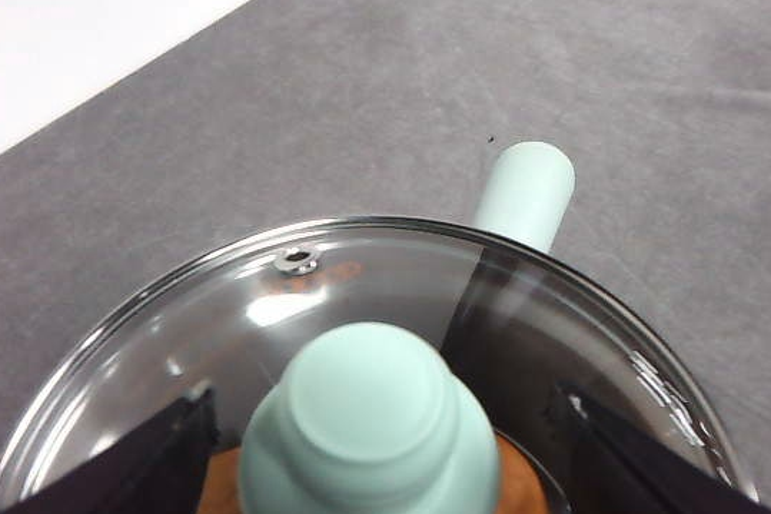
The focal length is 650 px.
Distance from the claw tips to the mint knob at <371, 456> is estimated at 0.8 inches.
